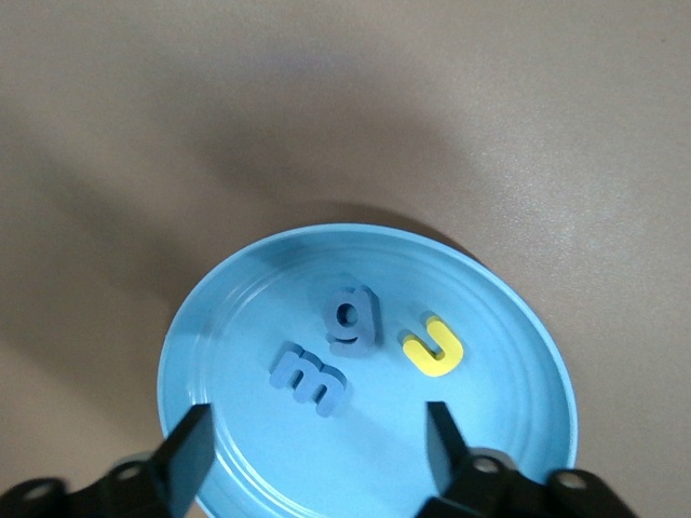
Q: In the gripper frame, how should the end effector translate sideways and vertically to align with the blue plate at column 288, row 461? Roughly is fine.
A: left 1 inch; down 2 inches
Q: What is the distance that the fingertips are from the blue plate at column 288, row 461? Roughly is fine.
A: 3 inches
